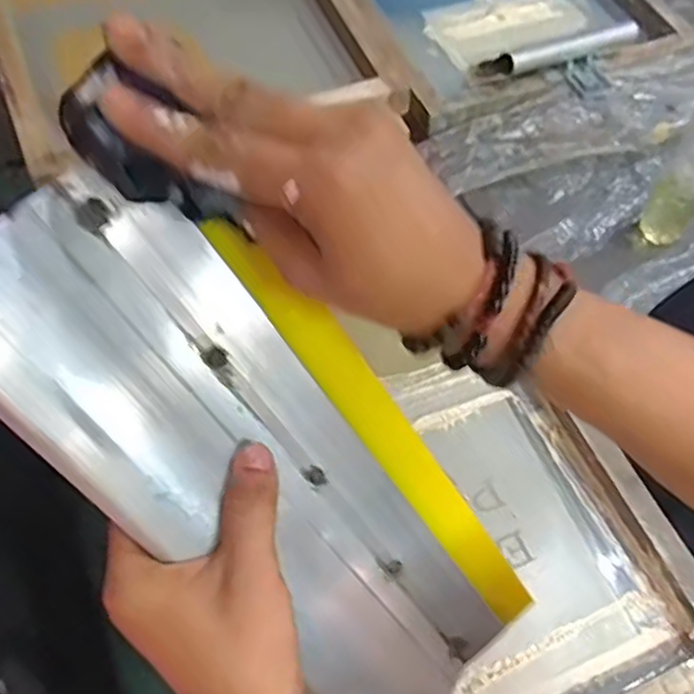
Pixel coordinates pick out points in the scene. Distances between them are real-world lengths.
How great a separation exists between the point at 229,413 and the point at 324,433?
0.050 meters

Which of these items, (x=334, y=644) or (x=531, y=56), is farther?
(x=531, y=56)

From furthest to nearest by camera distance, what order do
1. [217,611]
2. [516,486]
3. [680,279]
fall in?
[680,279], [516,486], [217,611]

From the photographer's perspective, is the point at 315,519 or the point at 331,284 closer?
the point at 331,284

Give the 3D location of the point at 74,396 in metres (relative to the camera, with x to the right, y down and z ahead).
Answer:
(-0.109, 0.022, 0.287)

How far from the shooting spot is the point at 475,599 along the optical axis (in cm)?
40.5

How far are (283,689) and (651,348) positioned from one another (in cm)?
22.6

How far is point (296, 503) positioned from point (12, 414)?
136 mm

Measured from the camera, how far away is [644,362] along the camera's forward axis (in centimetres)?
29.6

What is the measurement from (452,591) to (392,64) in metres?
0.791

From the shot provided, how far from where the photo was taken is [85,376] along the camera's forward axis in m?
0.290

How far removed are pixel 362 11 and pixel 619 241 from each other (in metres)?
0.489

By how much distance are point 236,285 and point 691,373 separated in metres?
0.209

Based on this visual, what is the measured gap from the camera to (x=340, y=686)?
35.0 cm

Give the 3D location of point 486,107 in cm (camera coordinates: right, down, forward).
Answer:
(19.9, -32.7, 101.4)

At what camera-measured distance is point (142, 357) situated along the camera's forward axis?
306mm

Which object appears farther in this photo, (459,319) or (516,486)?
(516,486)

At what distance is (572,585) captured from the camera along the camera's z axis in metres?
0.664

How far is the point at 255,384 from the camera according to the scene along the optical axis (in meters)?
0.335

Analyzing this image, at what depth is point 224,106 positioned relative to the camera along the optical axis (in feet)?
0.926

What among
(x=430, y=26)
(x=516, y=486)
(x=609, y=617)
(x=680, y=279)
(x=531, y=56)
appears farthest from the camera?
(x=430, y=26)

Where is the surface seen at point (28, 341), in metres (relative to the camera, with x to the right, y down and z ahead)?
(-0.121, 0.000, 0.278)

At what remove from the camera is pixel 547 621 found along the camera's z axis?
2.111ft
